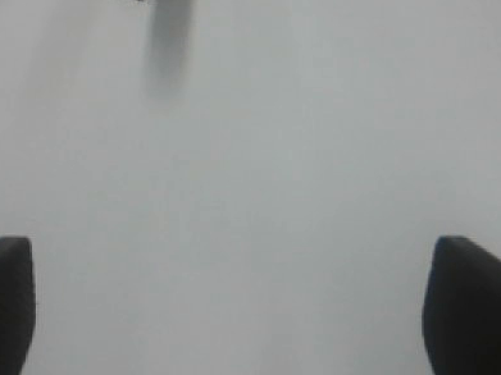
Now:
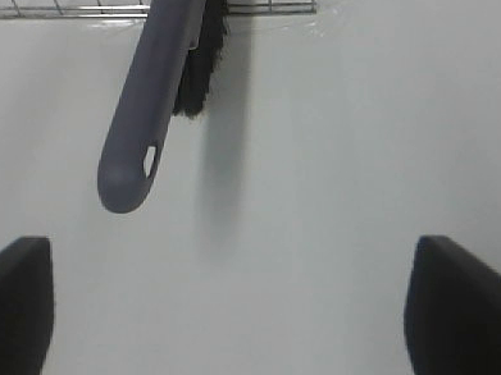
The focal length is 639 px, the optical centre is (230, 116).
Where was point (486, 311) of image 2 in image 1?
on the gripper
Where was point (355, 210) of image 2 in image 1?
[291, 71]
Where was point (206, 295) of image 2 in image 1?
[151, 129]
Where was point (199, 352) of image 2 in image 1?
[142, 173]
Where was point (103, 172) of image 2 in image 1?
out of view
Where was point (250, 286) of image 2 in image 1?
[192, 124]
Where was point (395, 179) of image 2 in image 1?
[326, 50]
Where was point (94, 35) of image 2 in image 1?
out of view
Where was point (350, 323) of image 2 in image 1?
[285, 152]
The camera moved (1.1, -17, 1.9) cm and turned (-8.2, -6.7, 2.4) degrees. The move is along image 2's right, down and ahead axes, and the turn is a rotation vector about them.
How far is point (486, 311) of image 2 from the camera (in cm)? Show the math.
Same point in image 1: it moves with the camera, so can't triangulate
Depth ~ 9.1 cm
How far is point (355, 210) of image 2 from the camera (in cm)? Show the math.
Same point in image 1: (291, 71)
Lens distortion: small
Without the rotation = (291, 71) rotated by (8.2, 6.7, -2.4) degrees = (366, -29)
Disparity in y = -29 - 210 = -239 px
Pixels from centre = -29 - 116 = -145 px
Depth = (focal length * move down - pixels from centre * move ahead) / disparity = (639 * (-17) - (-145) * 1.9) / (-239) = (-10863 - (-275.5)) / (-239) = -10587.5 / (-239) = 44.3 cm
